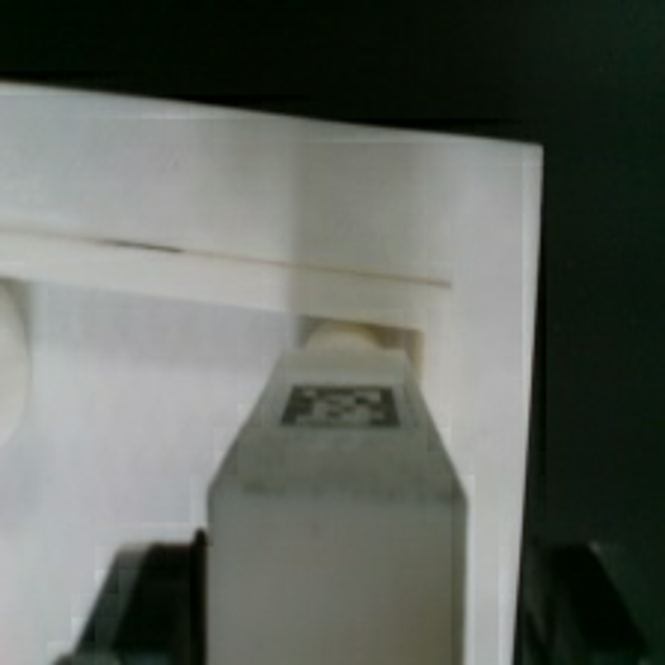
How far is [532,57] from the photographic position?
0.450 feet

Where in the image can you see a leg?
[339,476]

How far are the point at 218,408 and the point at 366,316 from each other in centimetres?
5.5

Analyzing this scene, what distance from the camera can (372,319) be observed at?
118 millimetres

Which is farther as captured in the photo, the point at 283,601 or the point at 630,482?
the point at 630,482

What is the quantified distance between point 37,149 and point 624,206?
0.530 feet

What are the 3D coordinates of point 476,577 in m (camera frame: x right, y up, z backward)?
(0.035, -0.035, -0.118)

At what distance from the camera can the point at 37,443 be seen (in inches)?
5.82

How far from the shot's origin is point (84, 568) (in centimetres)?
15.0

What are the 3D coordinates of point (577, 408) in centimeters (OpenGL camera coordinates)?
(7.3, -1.4, -14.4)

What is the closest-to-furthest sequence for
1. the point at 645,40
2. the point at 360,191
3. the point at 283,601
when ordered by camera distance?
1. the point at 283,601
2. the point at 360,191
3. the point at 645,40

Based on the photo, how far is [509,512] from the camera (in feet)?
0.391

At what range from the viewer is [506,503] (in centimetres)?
11.9

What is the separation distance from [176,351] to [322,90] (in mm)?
63

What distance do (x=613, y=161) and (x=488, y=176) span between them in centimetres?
5.1

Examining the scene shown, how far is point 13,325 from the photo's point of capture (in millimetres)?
144

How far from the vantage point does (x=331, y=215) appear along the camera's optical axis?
116mm

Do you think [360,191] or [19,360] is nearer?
[360,191]
